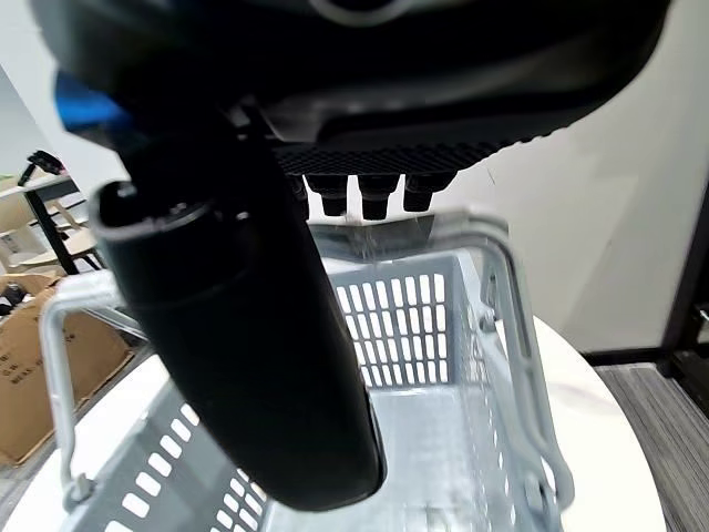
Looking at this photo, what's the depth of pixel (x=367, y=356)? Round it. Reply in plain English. The camera is 43 centimetres from pixel (x=367, y=356).
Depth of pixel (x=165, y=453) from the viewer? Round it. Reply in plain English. I'd estimate 26 centimetres.
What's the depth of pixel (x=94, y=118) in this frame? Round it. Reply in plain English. 5 centimetres.
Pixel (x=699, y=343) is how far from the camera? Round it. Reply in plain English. 75 centimetres.
